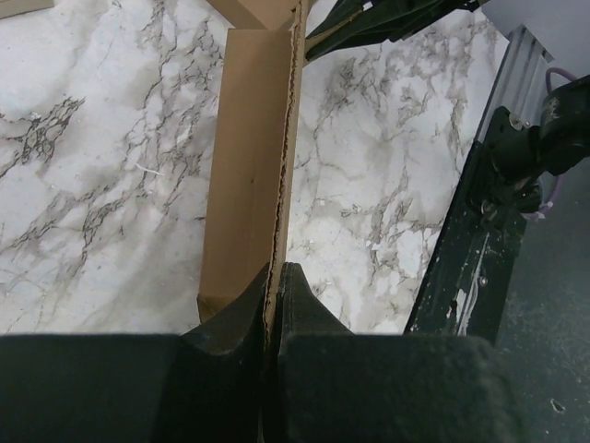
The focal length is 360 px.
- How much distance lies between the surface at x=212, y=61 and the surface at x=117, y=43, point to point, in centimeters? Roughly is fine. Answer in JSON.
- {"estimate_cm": 8}
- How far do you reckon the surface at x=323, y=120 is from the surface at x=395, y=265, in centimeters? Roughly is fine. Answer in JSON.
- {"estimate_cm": 18}
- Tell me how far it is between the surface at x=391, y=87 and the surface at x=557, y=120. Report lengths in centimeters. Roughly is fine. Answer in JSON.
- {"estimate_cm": 19}
